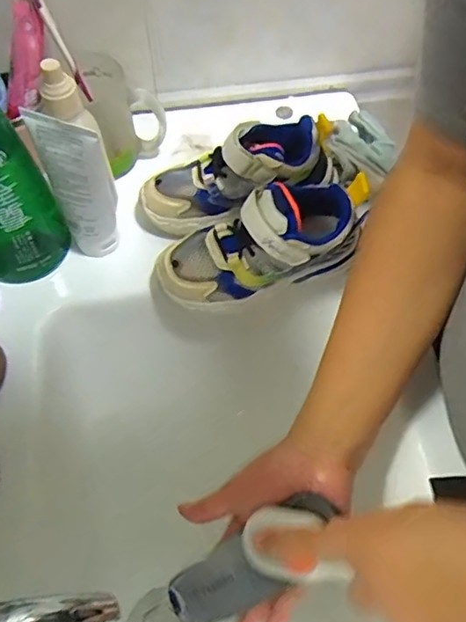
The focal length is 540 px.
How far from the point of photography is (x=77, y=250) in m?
0.511

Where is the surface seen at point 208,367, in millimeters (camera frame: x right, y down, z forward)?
(-23, 54, 514)

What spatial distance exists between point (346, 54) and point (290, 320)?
0.298 m

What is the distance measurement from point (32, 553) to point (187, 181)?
1.152 ft

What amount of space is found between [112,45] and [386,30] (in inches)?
11.05

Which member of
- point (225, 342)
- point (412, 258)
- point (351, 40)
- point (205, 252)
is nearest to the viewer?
point (412, 258)

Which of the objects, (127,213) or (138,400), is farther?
(127,213)

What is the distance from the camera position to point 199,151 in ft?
1.921

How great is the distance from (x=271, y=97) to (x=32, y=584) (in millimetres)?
532

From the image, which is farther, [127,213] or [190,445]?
[127,213]

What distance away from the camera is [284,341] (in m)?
0.524

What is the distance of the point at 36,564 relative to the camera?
1.412 feet

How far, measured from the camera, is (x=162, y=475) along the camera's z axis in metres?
0.489

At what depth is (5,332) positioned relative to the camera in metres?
0.456

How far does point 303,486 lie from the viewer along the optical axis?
1.299 feet

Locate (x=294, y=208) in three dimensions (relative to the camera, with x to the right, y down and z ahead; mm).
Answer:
(47, -79, 419)

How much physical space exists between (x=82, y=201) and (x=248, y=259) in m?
0.145

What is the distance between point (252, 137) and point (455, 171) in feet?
0.691

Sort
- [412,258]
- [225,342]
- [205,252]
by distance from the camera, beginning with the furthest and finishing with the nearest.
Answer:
[225,342] → [205,252] → [412,258]

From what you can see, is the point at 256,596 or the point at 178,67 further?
the point at 178,67

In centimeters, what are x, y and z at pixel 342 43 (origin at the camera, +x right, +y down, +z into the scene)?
(11.4, -28.1, 58.1)

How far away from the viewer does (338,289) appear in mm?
513

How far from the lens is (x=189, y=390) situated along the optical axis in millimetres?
508
